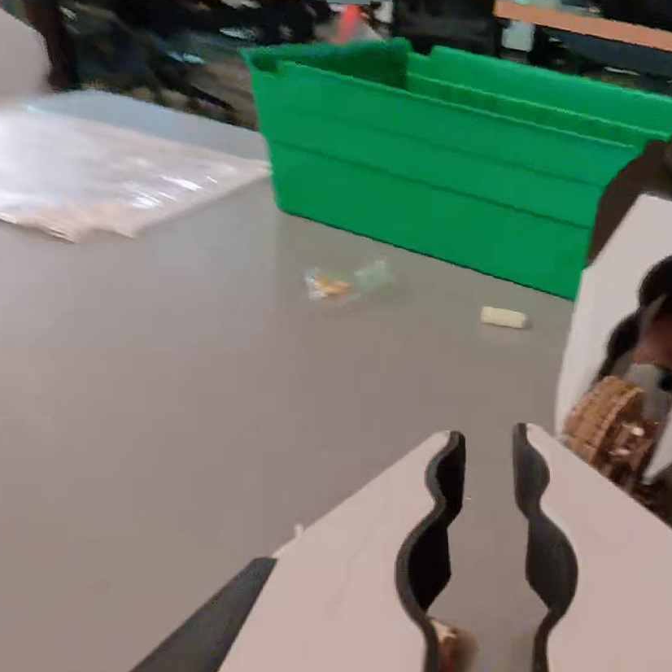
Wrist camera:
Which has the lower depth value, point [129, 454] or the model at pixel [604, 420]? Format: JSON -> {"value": "model at pixel [604, 420]"}
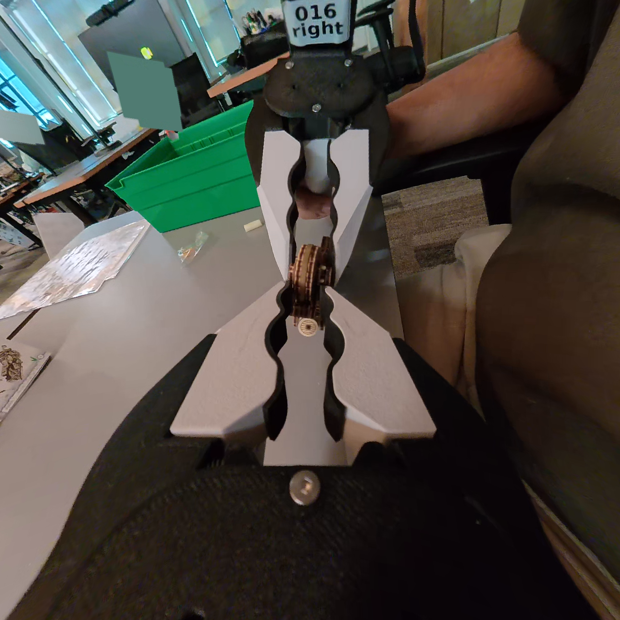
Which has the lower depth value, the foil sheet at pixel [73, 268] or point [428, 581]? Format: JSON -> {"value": "point [428, 581]"}
